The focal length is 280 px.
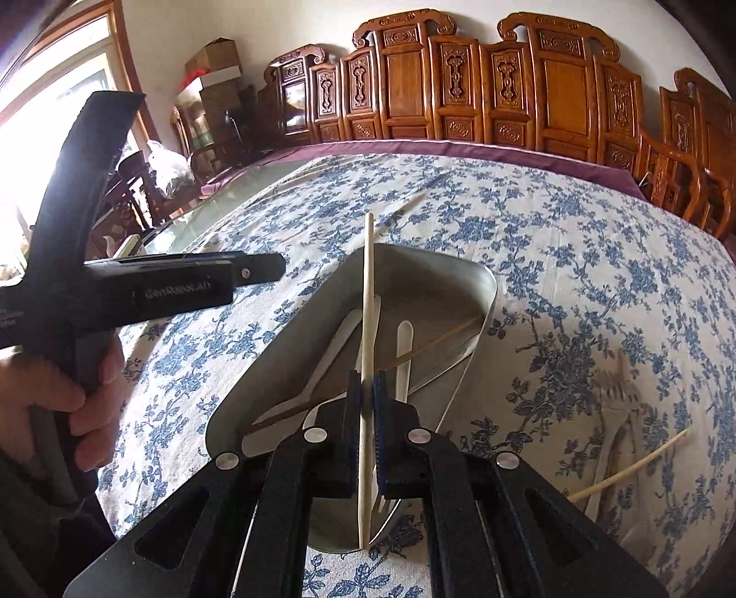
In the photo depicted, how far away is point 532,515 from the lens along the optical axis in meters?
0.04

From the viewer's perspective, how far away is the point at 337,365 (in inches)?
8.77

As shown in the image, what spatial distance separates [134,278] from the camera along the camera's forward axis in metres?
0.07

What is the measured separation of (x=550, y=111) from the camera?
2.325 feet

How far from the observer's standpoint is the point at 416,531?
129 mm

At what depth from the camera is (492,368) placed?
0.20 metres

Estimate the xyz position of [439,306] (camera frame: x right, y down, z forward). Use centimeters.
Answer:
(6.3, -0.4, 24.2)

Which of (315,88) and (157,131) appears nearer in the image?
(315,88)

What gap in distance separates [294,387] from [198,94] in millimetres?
1958

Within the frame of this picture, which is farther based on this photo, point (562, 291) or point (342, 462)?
point (562, 291)

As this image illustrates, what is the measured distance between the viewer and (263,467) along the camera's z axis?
7.2 cm

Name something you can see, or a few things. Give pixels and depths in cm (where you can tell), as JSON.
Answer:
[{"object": "blue-flowered tablecloth", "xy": [552, 230], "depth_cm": 29.6}, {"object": "metal tray", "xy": [479, 285], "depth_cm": 20.4}, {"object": "chopstick", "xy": [368, 295]}, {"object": "fork", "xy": [618, 393]}]

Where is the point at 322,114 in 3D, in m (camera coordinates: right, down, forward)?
(-0.238, -1.070, 1.268)

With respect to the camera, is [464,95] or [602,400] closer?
[602,400]

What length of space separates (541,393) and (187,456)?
0.29m

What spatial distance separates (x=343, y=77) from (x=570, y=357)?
1547 millimetres

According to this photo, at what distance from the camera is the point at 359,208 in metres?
0.41

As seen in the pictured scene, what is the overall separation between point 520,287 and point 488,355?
0.09 meters
